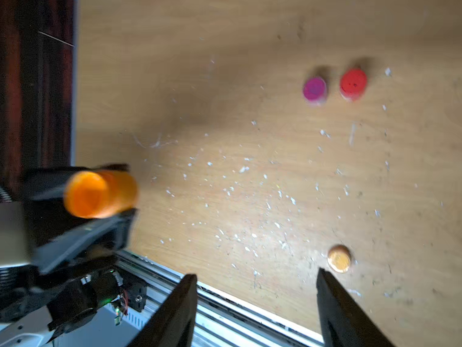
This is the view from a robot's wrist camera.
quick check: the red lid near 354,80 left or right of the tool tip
It's right for the red lid near 354,80.
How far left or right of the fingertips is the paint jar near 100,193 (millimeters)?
That's 105mm left.
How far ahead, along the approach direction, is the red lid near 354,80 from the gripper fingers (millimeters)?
Approximately 222mm.
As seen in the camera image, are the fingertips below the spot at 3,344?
No.
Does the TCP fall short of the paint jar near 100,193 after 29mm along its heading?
Yes
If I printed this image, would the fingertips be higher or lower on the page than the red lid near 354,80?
In the image, the fingertips appear lower than the red lid near 354,80.
